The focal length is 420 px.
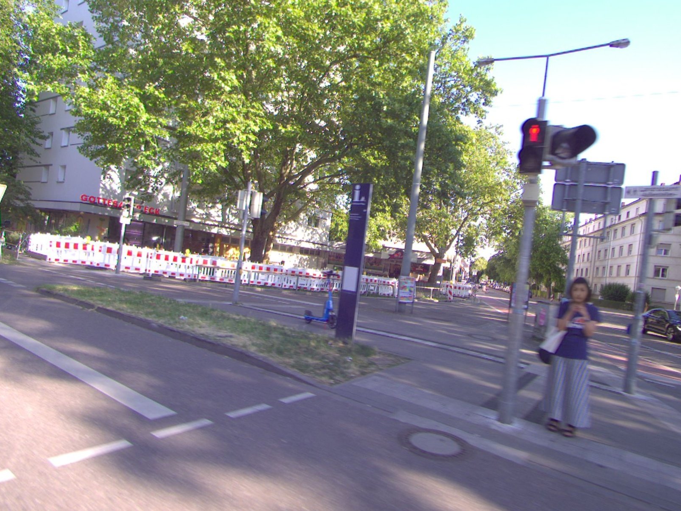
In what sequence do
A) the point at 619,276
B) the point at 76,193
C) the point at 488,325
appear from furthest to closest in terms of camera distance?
the point at 619,276 > the point at 76,193 > the point at 488,325

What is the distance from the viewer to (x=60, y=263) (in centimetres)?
1915

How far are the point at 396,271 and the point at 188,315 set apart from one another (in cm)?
5108

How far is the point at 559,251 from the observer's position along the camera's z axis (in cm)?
7252

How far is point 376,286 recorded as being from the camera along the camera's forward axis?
2539cm

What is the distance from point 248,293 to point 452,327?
9.96 meters

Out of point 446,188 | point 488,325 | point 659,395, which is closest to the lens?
point 659,395

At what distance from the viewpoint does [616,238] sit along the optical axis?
220 ft

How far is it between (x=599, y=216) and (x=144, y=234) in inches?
1445

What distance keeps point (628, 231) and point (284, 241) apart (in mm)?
53742

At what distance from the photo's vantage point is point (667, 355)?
13552 mm

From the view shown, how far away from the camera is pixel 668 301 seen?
54840mm

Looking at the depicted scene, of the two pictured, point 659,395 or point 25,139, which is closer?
point 659,395

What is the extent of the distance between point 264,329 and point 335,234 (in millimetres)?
66004

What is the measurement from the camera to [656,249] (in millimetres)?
56311

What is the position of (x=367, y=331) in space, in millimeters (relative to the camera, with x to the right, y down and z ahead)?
(632, 1706, 9747)

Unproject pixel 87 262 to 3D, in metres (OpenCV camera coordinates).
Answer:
(-12.35, 0.35, 21.22)

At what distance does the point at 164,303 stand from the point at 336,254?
46230 mm

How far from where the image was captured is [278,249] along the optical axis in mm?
45112

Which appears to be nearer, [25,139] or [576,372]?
[576,372]

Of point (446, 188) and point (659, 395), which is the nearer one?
point (659, 395)

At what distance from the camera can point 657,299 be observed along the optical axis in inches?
2196

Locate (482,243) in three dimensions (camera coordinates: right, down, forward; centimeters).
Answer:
(1845, -144, 5346)
